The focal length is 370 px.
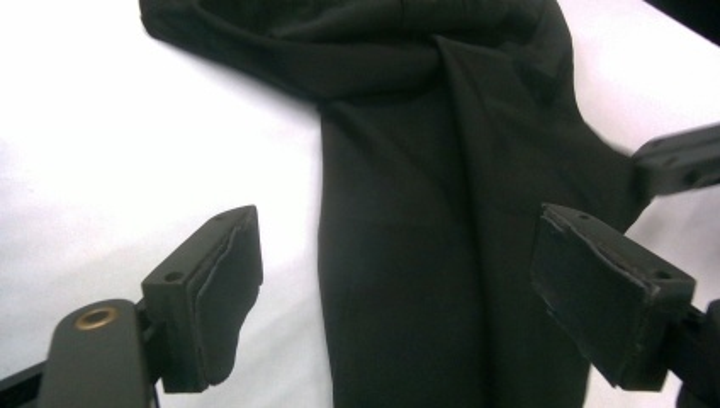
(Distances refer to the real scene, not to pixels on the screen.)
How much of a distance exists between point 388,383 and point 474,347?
41 millimetres

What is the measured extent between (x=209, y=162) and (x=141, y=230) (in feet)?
0.143

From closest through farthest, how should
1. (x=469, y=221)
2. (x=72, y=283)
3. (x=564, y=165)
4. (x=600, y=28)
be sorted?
1. (x=72, y=283)
2. (x=469, y=221)
3. (x=564, y=165)
4. (x=600, y=28)

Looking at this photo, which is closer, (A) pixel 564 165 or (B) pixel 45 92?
(B) pixel 45 92

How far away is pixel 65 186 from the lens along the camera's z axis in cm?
15.4

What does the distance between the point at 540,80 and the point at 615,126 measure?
75mm

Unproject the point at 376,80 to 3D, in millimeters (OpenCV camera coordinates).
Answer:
(9, -70, 208)

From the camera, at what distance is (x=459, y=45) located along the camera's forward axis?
0.232 m

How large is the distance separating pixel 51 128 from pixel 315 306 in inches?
5.74

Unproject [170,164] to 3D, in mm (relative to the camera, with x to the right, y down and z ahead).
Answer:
(-88, -19, 171)

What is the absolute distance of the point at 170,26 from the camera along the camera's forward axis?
20.7 cm

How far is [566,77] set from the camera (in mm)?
265

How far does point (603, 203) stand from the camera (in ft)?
0.703

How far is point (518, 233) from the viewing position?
0.608ft

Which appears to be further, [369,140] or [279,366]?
[369,140]

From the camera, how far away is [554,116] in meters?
0.241

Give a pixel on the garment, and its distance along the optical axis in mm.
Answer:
(425, 255), 170 mm

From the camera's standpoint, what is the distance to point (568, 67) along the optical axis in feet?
0.897
